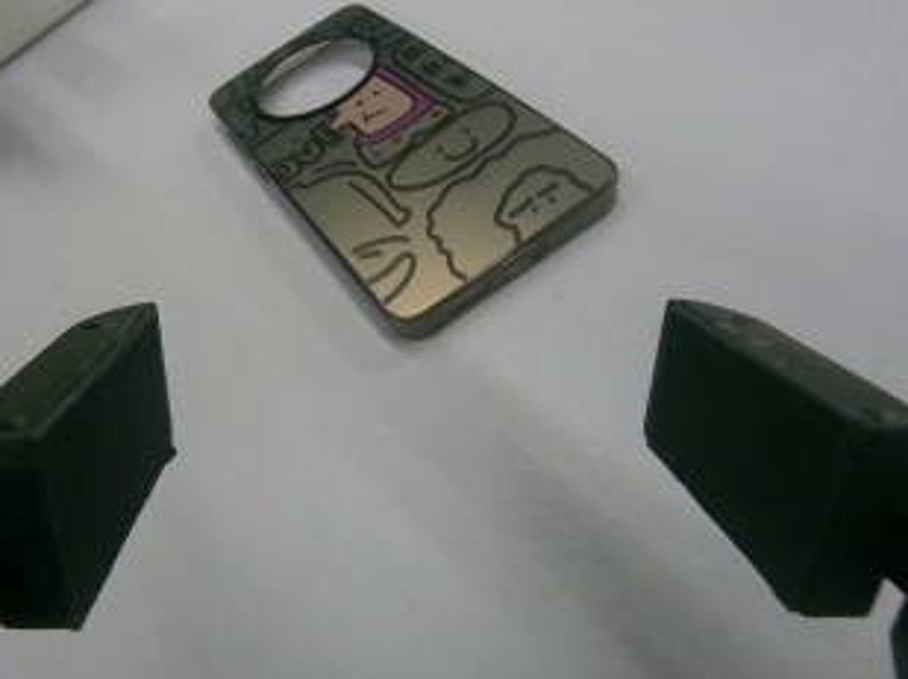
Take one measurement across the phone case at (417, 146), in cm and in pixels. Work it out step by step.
Real size ≈ 7.9 cm
Endpoints: (316, 232), (493, 83)
Size in the image = √((493 − 316)² + (232 − 83)²) = 231 px
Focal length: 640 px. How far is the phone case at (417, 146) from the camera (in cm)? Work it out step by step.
Distance = focal length × real size / size in the image = 640 × 7.9 / 231 = 21.9 cm
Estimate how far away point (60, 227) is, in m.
0.270
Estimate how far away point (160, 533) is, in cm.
17.0
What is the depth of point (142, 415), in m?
0.091
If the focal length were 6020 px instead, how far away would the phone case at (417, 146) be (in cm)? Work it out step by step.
Distance = focal length × real size / size in the image = 6020 × 7.9 / 231 = 205.9 cm
